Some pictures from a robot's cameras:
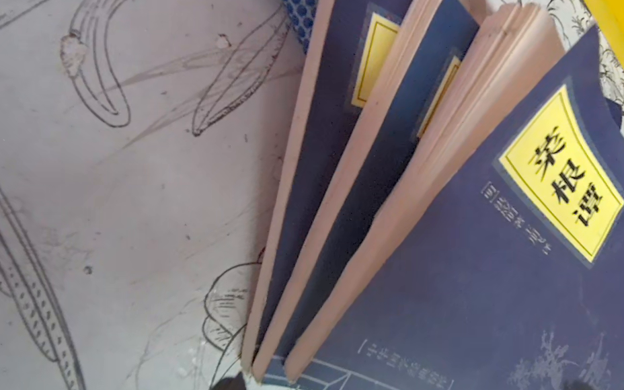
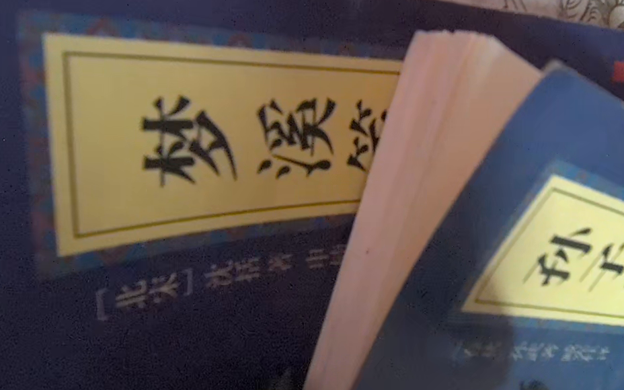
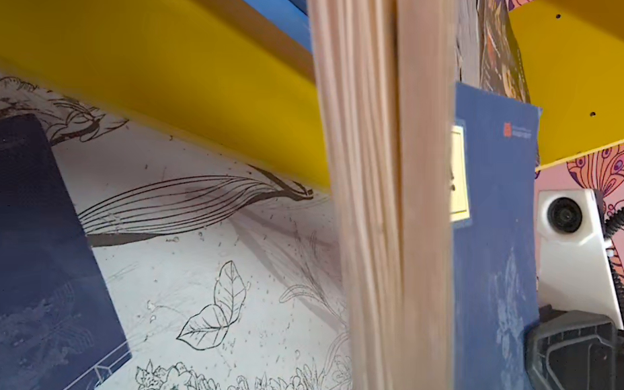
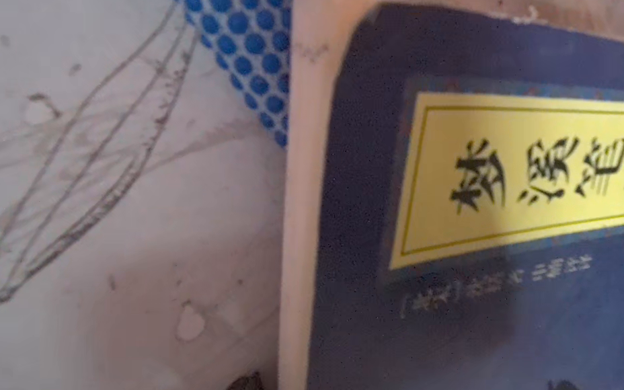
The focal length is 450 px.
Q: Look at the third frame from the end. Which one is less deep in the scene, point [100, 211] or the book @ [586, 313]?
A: Point [100, 211].
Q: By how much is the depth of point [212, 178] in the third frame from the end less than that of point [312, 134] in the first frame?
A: 0.066 m.
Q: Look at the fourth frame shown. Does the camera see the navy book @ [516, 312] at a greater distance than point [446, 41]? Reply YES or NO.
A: YES.
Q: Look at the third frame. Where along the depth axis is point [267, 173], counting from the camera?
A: 0.421 m.
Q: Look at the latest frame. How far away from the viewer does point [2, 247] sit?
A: 0.087 m.
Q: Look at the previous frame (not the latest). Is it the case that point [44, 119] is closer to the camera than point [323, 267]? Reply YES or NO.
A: YES.
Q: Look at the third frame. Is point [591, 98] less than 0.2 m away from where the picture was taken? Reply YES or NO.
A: NO.
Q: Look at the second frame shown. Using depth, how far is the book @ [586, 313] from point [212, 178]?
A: 0.085 m.
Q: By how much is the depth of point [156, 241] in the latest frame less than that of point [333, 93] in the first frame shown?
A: 0.053 m.
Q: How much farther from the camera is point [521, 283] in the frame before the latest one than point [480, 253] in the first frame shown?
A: 0.041 m.
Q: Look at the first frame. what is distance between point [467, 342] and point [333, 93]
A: 0.096 m.
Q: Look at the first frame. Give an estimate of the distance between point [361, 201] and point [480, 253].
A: 0.046 m.
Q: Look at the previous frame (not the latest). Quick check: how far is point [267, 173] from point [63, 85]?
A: 0.173 m.
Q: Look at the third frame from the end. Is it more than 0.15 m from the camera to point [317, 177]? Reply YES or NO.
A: NO.
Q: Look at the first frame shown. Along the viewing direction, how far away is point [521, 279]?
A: 0.165 m.
